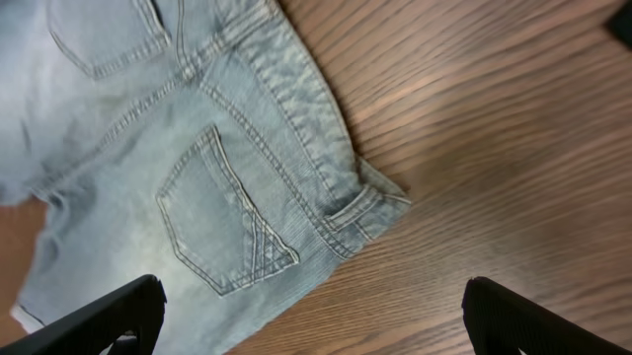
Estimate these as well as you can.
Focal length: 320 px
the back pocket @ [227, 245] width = 13.1 centimetres
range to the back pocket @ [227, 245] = 29.6 centimetres
